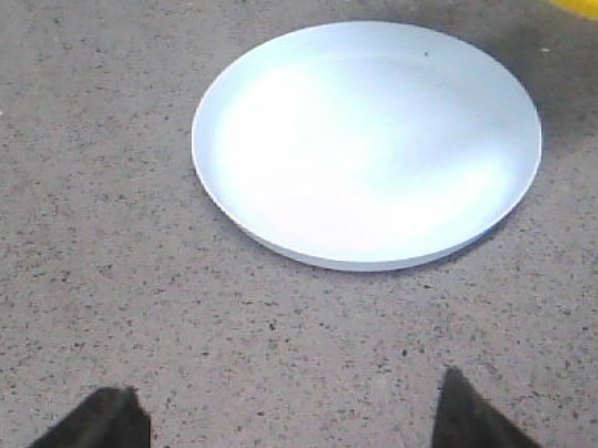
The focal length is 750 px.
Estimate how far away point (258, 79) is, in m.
0.44
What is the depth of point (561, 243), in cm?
37.2
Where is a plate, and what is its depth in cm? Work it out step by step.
Location: (365, 144)
Edge pixels: (192, 146), (540, 146)
Size in pixels = 540 - 192 = 348 px
Actual size ~ 18.2 cm
Depth = focal length * actual size / size in pixels = 750 * 18.2 / 348 = 39.2 cm
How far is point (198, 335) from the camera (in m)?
0.35
